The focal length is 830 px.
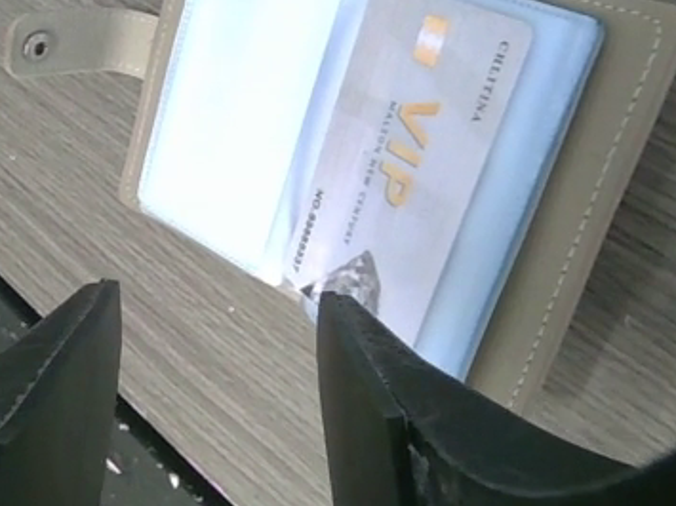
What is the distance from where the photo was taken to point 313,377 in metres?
0.25

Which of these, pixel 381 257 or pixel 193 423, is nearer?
pixel 381 257

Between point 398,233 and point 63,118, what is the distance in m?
0.15

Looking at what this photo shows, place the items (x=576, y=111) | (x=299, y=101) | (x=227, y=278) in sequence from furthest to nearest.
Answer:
(x=227, y=278), (x=299, y=101), (x=576, y=111)

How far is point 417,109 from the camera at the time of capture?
0.20 meters

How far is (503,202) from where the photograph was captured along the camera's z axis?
0.17m

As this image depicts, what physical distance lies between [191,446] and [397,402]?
0.20 m

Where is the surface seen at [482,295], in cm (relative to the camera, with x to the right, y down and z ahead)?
(3.0, 0.9, 17.9)

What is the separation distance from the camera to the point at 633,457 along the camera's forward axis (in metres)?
0.20

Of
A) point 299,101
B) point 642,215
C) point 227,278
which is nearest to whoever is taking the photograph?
point 642,215

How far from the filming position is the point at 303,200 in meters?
0.23

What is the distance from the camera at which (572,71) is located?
0.16 metres

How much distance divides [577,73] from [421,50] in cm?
4.3

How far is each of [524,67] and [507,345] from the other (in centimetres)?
5.7

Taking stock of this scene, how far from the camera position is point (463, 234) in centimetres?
18.3

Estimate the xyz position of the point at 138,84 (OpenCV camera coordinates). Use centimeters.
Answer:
(-6.7, -5.6, 26.7)

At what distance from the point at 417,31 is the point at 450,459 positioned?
140 mm

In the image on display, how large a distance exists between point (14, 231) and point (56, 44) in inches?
3.73

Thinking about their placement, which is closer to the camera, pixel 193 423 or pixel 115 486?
pixel 193 423

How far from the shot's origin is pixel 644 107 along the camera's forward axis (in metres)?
0.16

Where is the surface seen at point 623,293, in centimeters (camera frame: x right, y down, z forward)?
(6.5, 0.9, 20.0)

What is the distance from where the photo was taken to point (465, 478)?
0.07m

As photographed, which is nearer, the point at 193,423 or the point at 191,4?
the point at 191,4
